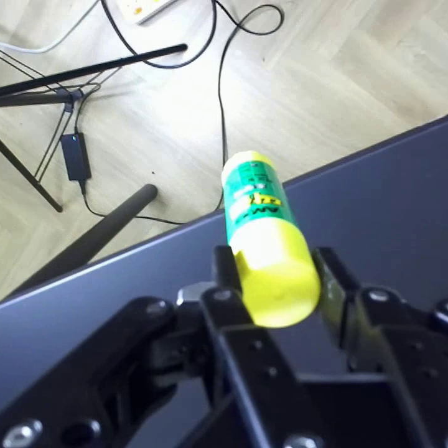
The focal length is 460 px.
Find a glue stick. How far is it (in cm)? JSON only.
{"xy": [281, 285], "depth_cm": 15.6}
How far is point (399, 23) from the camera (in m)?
0.958
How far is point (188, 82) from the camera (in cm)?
106.1
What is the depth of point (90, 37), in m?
1.069
